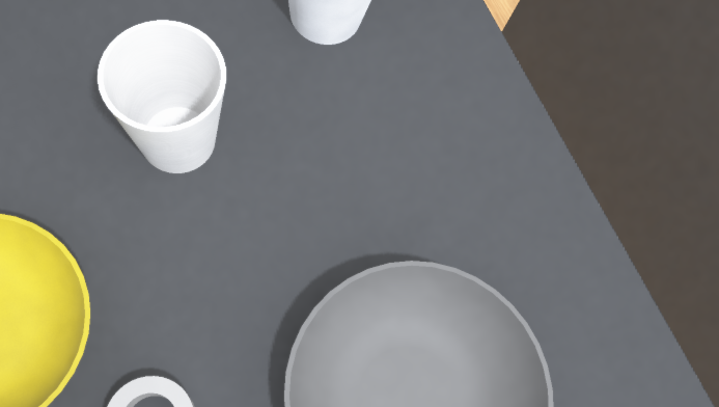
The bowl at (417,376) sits 17.9 in from the camera.
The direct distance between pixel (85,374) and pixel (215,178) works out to 5.9 in.
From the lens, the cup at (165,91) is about 18.8 in away.
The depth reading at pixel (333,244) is 19.0 in.
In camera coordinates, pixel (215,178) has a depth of 19.1 in.
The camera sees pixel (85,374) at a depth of 17.0 in.
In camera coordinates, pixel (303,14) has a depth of 19.7 in.
